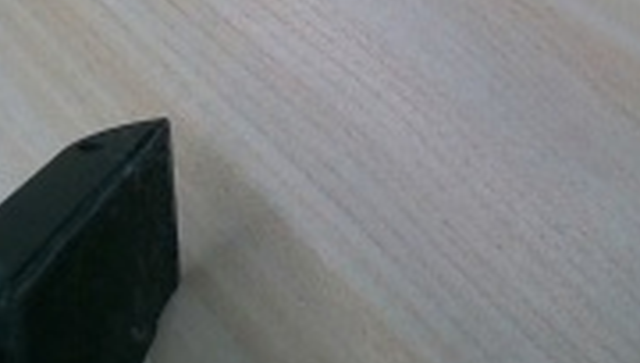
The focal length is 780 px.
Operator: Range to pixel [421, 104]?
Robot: Maybe 11.5 cm.
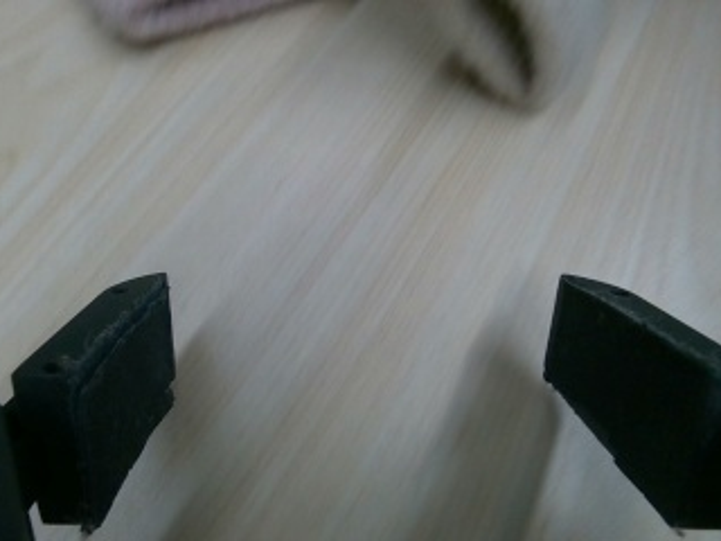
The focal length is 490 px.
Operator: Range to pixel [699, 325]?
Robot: Maybe 11.7 cm.
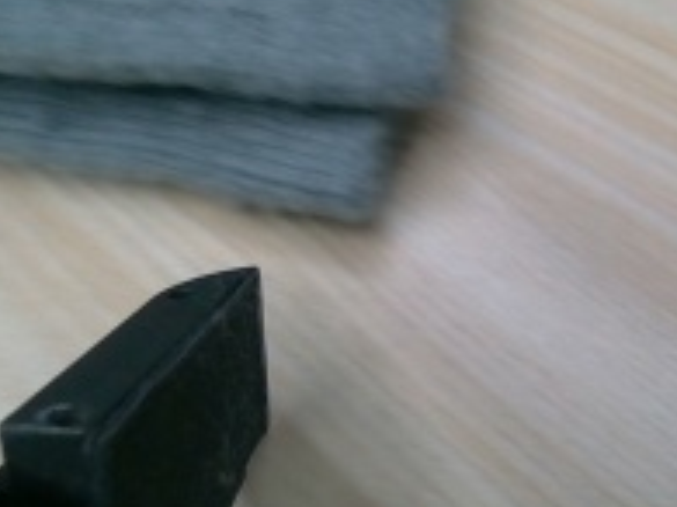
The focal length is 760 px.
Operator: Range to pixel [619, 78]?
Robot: Maybe 12.6 cm.
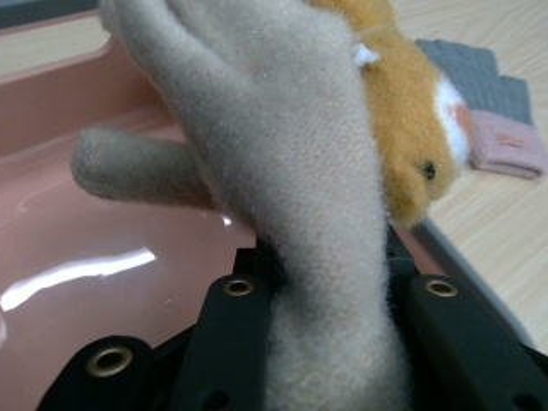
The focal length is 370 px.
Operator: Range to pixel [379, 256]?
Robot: Maybe 8.0 cm.
